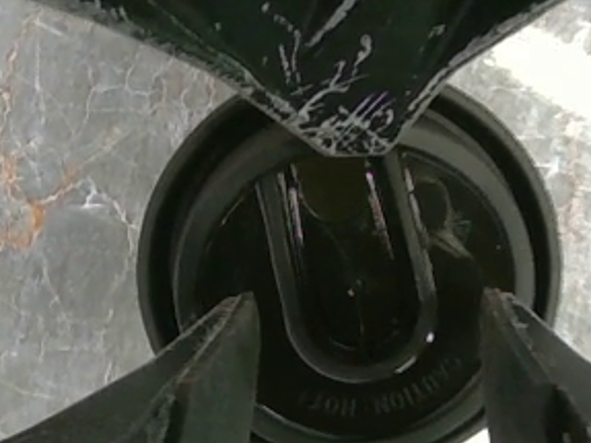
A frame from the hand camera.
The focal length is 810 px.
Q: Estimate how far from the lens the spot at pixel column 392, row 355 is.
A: 6.2 inches
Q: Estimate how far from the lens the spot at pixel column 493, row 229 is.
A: 6.1 inches
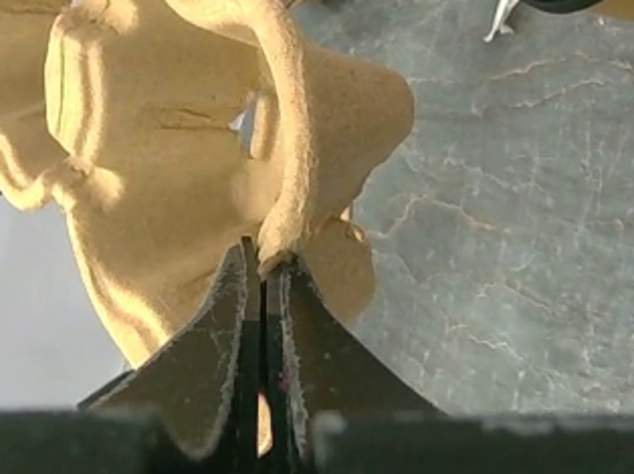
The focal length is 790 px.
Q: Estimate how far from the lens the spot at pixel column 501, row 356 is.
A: 18.3 inches
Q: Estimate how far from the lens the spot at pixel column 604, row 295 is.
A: 16.3 inches
